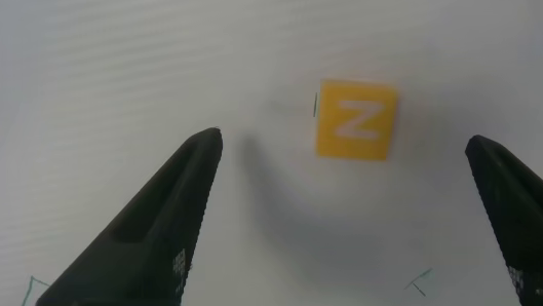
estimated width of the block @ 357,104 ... 3.0cm
